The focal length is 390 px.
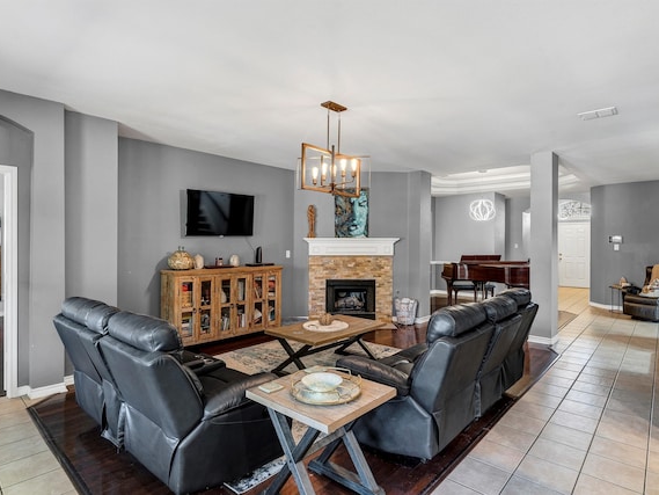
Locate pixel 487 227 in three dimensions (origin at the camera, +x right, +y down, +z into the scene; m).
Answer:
(3.79, -0.47, 9.31)

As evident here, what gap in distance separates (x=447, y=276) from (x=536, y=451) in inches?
222

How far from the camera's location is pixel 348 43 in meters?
2.48

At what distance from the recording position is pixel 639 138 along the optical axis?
4522 millimetres

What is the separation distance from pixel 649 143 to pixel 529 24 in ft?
12.2

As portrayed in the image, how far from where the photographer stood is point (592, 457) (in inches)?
99.0

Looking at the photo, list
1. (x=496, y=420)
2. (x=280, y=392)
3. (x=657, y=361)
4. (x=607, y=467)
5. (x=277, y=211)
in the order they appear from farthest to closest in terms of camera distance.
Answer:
(x=277, y=211) > (x=657, y=361) > (x=496, y=420) > (x=607, y=467) > (x=280, y=392)

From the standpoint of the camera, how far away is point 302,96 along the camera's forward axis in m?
3.39

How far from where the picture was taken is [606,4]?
6.65ft

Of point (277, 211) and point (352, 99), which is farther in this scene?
point (277, 211)

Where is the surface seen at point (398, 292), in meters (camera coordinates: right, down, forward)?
(1.19, 0.78, 6.66)

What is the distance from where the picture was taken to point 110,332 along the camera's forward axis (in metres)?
2.29

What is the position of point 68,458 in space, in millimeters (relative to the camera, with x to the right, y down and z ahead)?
(-1664, 1347, 2507)

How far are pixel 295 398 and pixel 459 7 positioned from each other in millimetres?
2216

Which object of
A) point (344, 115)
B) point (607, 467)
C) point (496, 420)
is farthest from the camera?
point (344, 115)

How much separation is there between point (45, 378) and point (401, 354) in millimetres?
3183

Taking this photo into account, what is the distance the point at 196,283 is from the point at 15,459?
2564 millimetres

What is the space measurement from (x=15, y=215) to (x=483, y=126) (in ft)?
15.0

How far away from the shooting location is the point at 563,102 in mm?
3412

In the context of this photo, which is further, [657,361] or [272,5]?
[657,361]

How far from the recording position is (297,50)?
257 centimetres

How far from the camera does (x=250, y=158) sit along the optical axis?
5.85 metres
